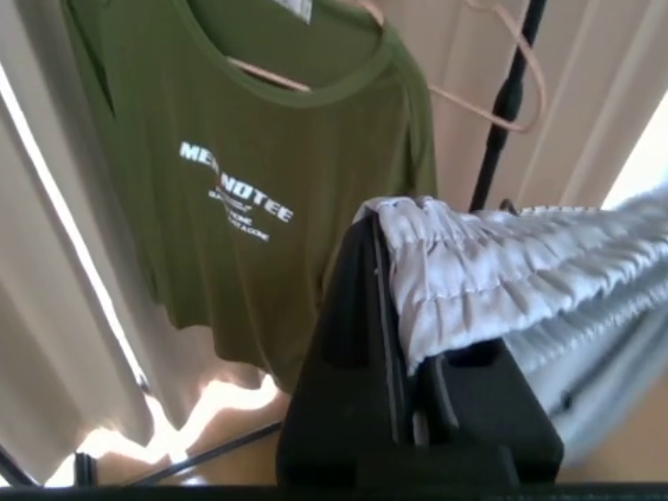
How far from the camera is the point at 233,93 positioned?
386mm

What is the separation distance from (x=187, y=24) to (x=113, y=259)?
384 mm

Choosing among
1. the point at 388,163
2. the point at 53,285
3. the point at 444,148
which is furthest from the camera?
the point at 444,148

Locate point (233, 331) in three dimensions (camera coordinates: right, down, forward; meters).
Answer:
(-0.141, 0.114, 0.649)

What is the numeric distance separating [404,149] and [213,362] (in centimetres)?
81.9

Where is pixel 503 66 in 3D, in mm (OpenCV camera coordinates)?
(298, -325, 790)

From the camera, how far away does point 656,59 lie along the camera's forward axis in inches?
35.55

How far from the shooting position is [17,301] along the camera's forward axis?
709mm

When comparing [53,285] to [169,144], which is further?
[53,285]

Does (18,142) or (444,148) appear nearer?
(18,142)

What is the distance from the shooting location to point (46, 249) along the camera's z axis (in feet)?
2.050

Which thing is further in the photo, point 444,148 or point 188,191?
point 444,148

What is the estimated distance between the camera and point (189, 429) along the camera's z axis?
1.005 m

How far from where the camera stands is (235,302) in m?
0.596

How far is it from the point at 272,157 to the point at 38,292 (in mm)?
502

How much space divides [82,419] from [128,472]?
0.144 metres

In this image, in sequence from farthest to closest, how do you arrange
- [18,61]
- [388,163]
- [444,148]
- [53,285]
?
[444,148], [53,285], [18,61], [388,163]

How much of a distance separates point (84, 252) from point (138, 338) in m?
0.201

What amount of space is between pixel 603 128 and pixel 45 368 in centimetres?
126.2

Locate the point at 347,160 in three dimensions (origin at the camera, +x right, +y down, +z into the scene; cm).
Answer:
(1.0, -6.6, 33.6)

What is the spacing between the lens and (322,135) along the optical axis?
34.0 centimetres

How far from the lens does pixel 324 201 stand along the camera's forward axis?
0.376 m

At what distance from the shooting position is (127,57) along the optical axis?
449 millimetres
